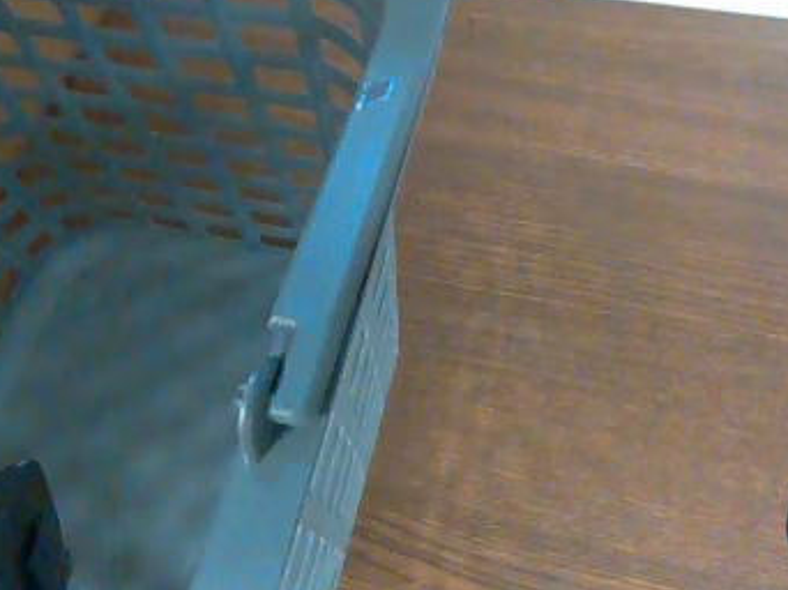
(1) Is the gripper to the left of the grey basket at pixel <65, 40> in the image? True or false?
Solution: False.
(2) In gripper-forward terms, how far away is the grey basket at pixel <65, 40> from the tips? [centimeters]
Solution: 27.0 centimeters.
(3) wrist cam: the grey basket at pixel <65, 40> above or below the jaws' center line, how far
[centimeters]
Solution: Up: 0.3 centimeters.
